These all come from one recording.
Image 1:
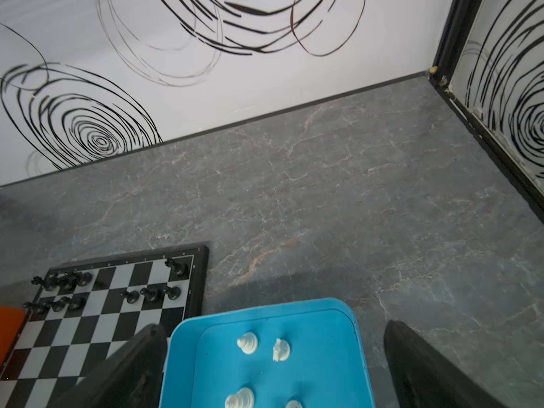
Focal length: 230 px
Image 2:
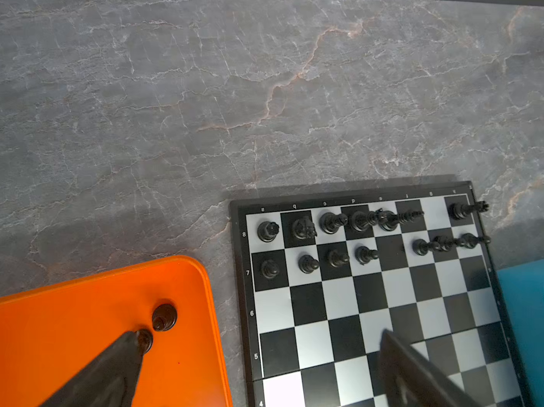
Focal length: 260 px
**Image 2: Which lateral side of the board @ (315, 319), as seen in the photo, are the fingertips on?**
left

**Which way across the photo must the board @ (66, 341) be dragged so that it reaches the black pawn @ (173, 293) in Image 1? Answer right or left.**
right

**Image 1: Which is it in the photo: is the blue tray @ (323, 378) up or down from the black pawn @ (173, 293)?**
down

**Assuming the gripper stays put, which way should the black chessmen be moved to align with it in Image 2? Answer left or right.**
left

